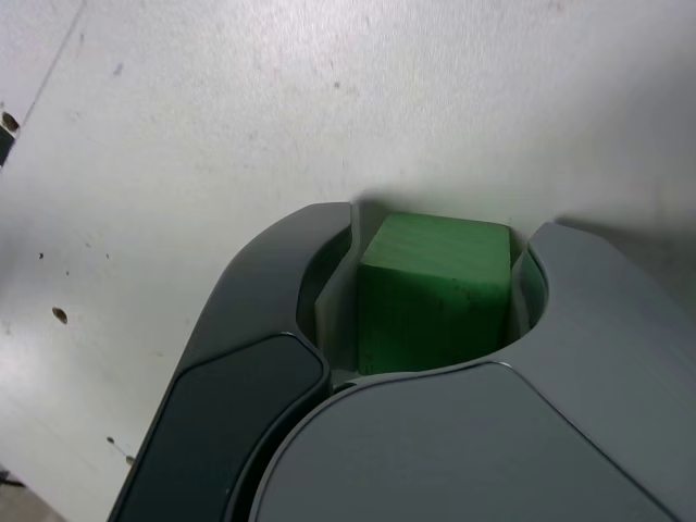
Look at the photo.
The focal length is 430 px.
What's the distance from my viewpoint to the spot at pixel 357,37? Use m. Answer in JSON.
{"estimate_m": 0.121}

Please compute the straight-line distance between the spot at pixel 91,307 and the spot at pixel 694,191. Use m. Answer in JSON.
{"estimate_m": 0.251}

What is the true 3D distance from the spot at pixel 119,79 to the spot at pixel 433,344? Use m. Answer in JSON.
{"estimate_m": 0.143}

